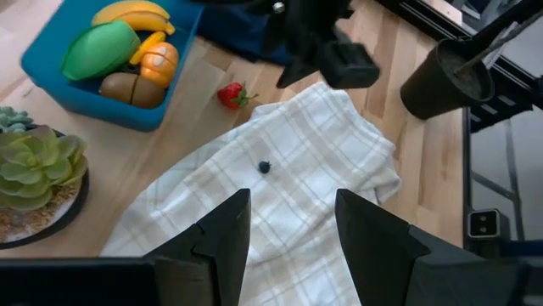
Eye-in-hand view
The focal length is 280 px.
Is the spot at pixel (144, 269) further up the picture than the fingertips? No.
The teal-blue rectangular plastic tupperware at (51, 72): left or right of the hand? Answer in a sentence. To bring the tool in line with the teal-blue rectangular plastic tupperware at (51, 72), nudge it left.
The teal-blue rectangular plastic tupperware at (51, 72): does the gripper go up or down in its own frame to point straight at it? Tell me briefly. Go up.
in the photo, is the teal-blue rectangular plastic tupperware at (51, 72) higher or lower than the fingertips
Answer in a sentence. In the photo, the teal-blue rectangular plastic tupperware at (51, 72) appears higher than the fingertips.
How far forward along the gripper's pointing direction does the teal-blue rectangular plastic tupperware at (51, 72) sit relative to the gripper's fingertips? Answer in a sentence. Measured along the approach axis, the fingertips are short of the teal-blue rectangular plastic tupperware at (51, 72) by 18.8 cm.
